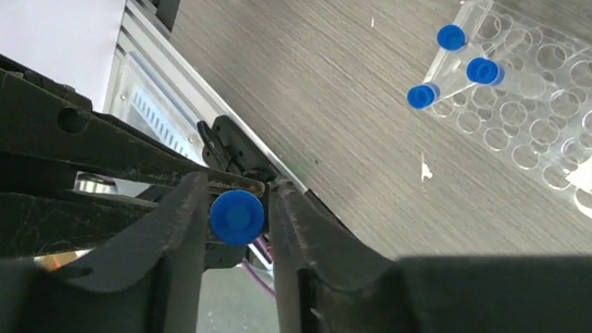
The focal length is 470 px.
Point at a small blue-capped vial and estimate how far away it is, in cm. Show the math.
Pixel: (236, 212)
Edges: (237, 189), (237, 245)
Apparent size = 245 - 189 = 56 px
True size ~ 1.4 cm
Distance from the camera = focal length * true size / apparent size = 470 * 1.4 / 56 = 11.8 cm
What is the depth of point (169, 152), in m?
0.167
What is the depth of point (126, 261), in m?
0.075
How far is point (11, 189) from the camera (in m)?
0.131
